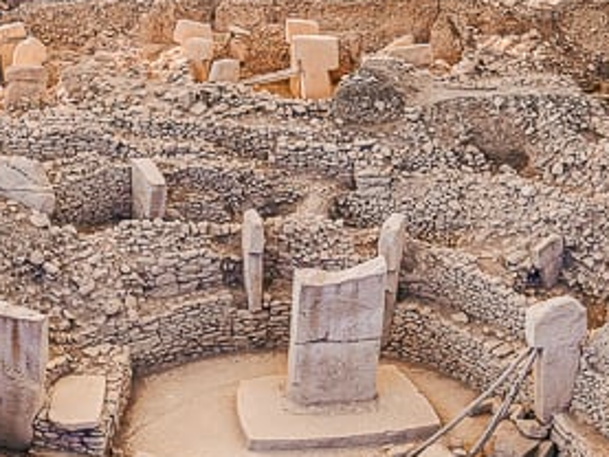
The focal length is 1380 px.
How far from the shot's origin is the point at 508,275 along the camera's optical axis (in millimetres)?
16316

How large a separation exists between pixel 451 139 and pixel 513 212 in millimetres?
2226

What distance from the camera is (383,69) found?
19.8 meters

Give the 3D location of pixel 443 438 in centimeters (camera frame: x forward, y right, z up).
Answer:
(1444, 145, -220)

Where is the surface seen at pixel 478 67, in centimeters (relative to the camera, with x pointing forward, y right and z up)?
(2099, 264, 246)

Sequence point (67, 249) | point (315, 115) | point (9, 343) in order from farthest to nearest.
point (315, 115) → point (67, 249) → point (9, 343)

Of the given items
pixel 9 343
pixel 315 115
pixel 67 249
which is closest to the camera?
pixel 9 343

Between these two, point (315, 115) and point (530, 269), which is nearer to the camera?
point (530, 269)

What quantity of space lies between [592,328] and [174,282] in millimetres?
4936

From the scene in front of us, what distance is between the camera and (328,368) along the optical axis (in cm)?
1481

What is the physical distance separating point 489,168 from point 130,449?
687 centimetres

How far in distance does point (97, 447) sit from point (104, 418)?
0.34m

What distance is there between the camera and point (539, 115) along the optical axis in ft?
62.6

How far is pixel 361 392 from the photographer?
1497 centimetres

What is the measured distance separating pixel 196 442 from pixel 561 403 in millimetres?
3835

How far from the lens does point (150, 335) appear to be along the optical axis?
1604 cm

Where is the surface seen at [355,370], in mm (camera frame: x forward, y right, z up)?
(14880, 546, -1533)

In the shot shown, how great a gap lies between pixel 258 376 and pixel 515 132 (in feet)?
18.4

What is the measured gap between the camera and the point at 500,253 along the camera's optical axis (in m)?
16.8

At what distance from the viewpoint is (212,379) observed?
52.6 feet

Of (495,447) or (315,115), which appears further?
(315,115)

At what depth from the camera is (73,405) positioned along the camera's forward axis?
1400cm
